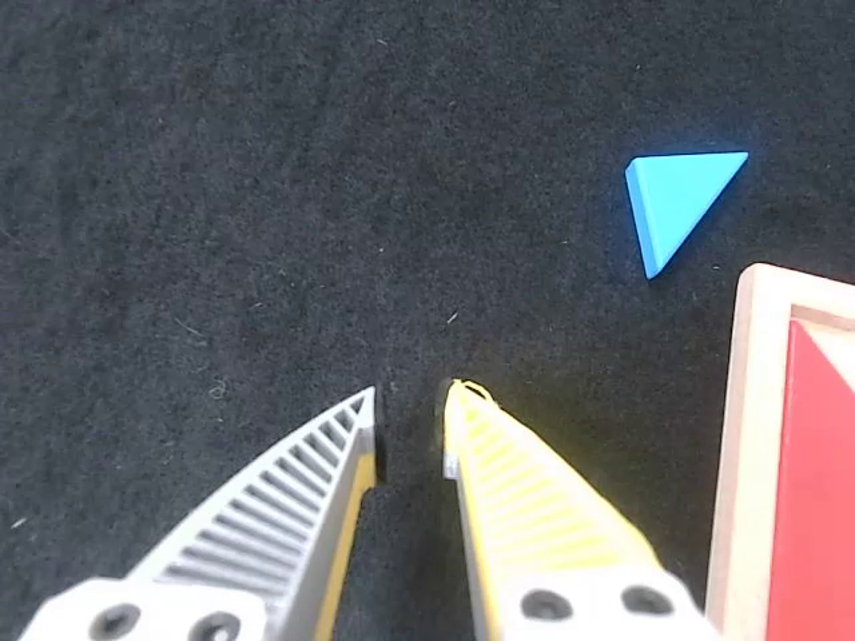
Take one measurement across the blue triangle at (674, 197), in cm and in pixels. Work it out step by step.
Physical size ≈ 2.5 cm
Opposite edges: (629, 163), (701, 218)
Size in the image = √((701 - 629)² + (218 - 163)²) = 91 px
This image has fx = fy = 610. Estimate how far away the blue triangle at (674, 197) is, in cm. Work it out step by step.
Distance = focal length · physical size / size in the image = 610 · 2.5 / 91 = 16.8 cm
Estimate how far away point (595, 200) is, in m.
0.17
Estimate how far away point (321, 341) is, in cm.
16.0
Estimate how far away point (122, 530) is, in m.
0.14
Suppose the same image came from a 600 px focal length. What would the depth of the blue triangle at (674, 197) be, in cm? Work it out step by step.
Distance = focal length · physical size / size in the image = 600 · 2.5 / 91 = 16.5 cm
